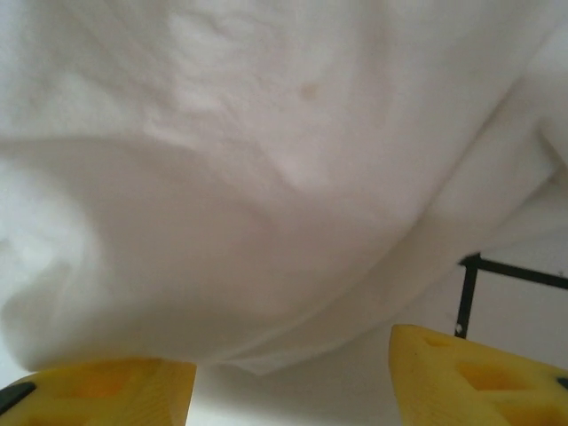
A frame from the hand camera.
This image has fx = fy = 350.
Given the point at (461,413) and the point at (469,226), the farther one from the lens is the point at (469,226).
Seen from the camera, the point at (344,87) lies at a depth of 106 mm.
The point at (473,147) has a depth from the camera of 110 mm.
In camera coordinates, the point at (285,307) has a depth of 104 mm.
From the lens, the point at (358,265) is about 109 mm away.
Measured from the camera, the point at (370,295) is 115 mm away.
